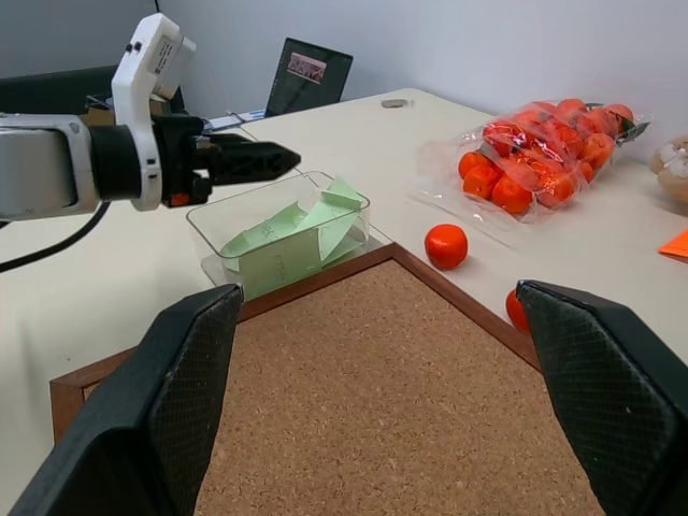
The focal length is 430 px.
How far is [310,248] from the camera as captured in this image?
0.368m

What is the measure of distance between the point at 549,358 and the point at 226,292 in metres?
0.070

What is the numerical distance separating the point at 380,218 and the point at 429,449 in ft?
0.897

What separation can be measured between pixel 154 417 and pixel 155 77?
0.268 meters

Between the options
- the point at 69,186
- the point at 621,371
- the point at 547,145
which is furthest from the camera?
the point at 547,145

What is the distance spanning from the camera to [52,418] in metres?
0.265

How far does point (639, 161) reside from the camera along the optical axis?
568 millimetres

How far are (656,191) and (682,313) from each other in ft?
0.756

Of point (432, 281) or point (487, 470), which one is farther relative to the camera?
point (432, 281)

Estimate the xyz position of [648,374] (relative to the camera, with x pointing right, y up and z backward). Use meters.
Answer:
(0.046, -0.017, -0.061)

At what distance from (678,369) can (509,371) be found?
0.234m

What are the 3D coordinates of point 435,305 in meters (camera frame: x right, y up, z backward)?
(0.078, -0.038, -0.334)

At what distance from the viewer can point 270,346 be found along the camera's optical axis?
0.997 ft

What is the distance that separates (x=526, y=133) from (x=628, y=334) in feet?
1.573

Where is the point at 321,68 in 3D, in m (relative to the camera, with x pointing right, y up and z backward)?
(-0.035, 0.450, -0.992)

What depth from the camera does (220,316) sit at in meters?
0.086

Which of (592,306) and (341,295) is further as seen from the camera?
(341,295)

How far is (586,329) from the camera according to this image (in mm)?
74

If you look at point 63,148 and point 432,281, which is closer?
point 63,148

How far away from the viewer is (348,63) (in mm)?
922

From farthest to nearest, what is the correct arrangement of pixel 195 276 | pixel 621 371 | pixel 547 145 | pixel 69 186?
pixel 547 145 > pixel 195 276 > pixel 69 186 > pixel 621 371

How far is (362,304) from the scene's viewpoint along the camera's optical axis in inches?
13.31

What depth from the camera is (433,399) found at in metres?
0.264
